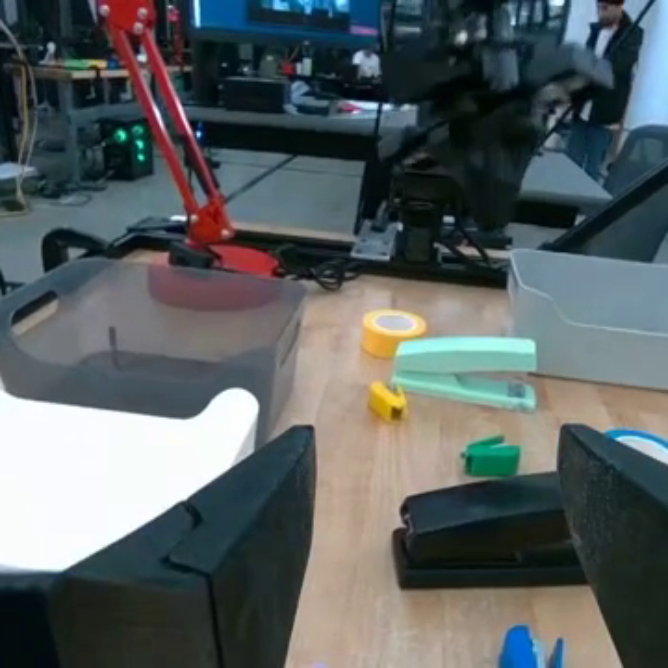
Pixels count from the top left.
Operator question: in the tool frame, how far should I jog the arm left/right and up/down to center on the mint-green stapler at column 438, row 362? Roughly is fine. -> right by 4 centimetres / down by 13 centimetres
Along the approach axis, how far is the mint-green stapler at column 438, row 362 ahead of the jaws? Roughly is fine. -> 35 centimetres
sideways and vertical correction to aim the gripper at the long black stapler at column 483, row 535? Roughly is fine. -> right by 4 centimetres / down by 14 centimetres
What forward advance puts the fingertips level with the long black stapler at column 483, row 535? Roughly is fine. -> 16 centimetres
